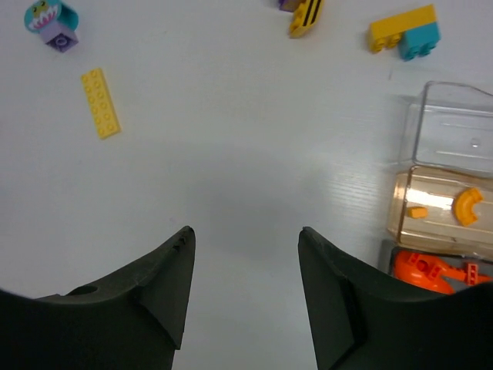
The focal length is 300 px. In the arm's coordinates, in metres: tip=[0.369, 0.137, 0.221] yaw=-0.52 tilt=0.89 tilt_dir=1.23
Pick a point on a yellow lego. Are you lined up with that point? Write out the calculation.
Yellow lego: at (95, 85)
Where the gripper would land if lowered vertically: (288, 210)
Offset right in the picture ≈ -0.264 m
Offset up in the picture ≈ 0.176 m
Picture right, in the arm's axes = (cos(yaw), sin(yaw)) = (cos(-0.52), sin(-0.52)) = (0.868, -0.497)
Picture up, in the arm's axes = (-sin(yaw), cos(yaw)) = (0.497, 0.868)
Move = offset right · picture right + offset up · picture up = -0.264 · (0.868, -0.497) + 0.176 · (0.497, 0.868) = (-0.142, 0.284) m
New position = tip + move = (0.369, 0.137) + (-0.142, 0.284) = (0.227, 0.421) m
Length of the move = √((-0.142)² + 0.284²) = 0.318 m
Lined up (within 0.02 m)? 0.318 ≥ 0.02, so no
